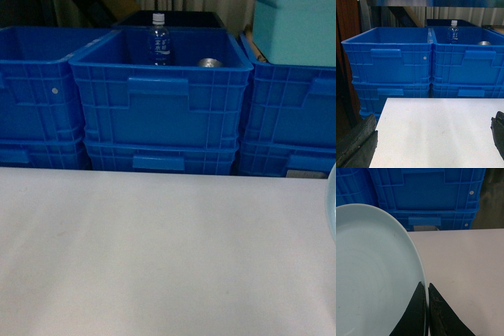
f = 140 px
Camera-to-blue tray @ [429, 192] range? 39.6 centimetres
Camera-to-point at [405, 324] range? 6.3 centimetres
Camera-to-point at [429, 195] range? 40.2 centimetres
